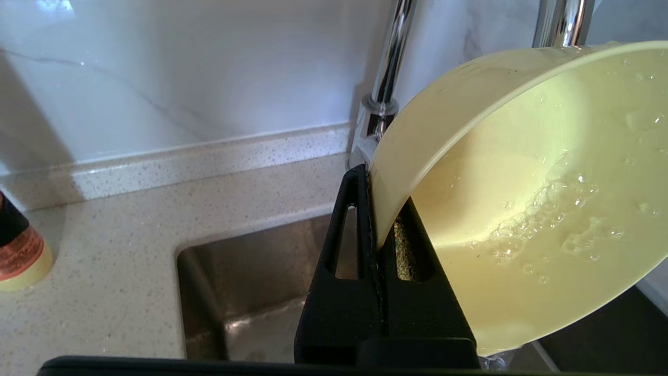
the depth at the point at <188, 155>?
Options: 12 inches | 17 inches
17 inches

